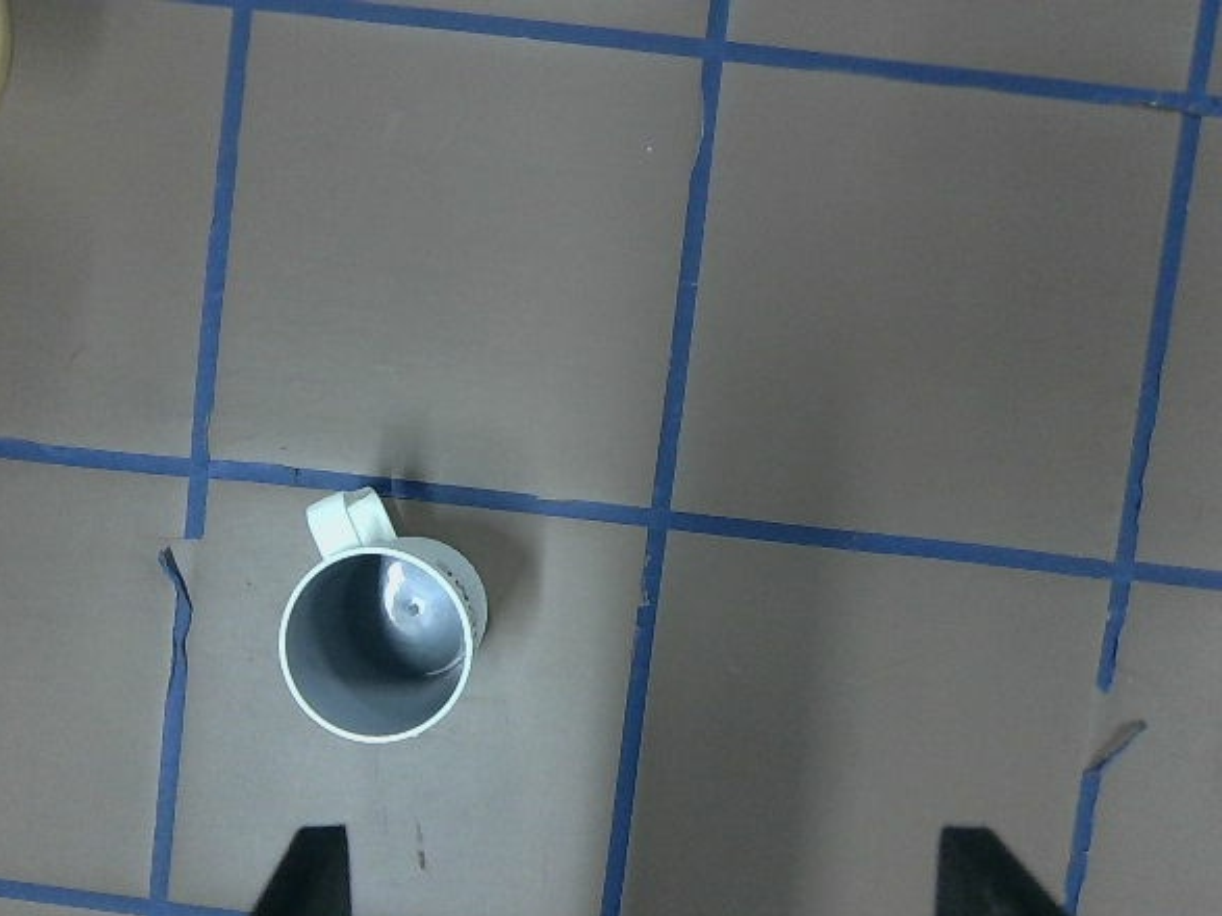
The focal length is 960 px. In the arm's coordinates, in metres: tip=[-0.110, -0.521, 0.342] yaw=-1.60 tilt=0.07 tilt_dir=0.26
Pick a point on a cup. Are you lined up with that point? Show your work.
Cup: pixel (379, 646)
Going straight down, the gripper lands at: (599, 586)
Offset right in the image: about -0.114 m
Offset up in the image: about -0.030 m
Image right, in the arm's axes = (cos(yaw), sin(yaw)) = (cos(-1.60), sin(-1.60)) = (-0.029, -1.000)
Image up, in the arm's axes = (-sin(yaw), cos(yaw)) = (1.000, -0.029)
Move = offset right * image right + offset up * image up = -0.114 * (-0.029, -1.000) + (-0.030) * (1.000, -0.029) = (-0.027, 0.115) m
Goal = tip + move = (-0.110, -0.521) + (-0.027, 0.115) = (-0.137, -0.406) m
Distance to move = sqrt((-0.027)^2 + 0.115^2) = 0.118 m
Lined up (within 0.02 m)? 0.118 >= 0.02, so no
